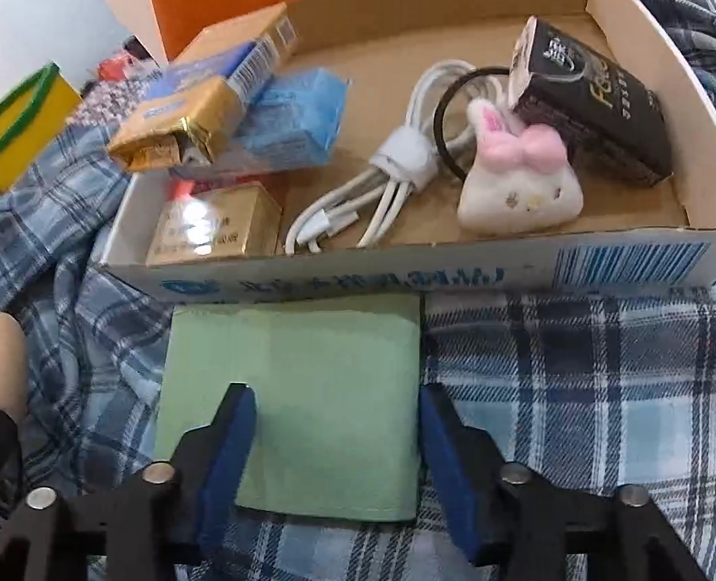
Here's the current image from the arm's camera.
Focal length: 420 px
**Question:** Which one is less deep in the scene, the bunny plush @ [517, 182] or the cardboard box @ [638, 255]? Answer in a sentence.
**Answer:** Between the bunny plush @ [517, 182] and the cardboard box @ [638, 255], the one more in the foreground is the cardboard box.

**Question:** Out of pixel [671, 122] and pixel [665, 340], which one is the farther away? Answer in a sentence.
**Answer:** Given pixel [671, 122] and pixel [665, 340], the farther one from the lens is pixel [671, 122].

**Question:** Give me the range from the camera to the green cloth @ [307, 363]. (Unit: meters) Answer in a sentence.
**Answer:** From where the picture was taken, the green cloth @ [307, 363] is about 0.13 meters away.

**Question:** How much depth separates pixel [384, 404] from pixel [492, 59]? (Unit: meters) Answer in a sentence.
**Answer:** Taking pixel [384, 404] as the reference, pixel [492, 59] is farther away by 0.07 meters.

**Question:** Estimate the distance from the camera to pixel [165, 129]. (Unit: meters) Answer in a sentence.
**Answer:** The estimated depth of pixel [165, 129] from the camera is 0.12 meters.

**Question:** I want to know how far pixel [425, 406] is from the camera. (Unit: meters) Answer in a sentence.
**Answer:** From where the picture was taken, pixel [425, 406] is about 0.11 meters away.

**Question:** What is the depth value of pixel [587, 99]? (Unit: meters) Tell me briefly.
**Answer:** Pixel [587, 99] lies at roughly 0.11 meters from the camera.

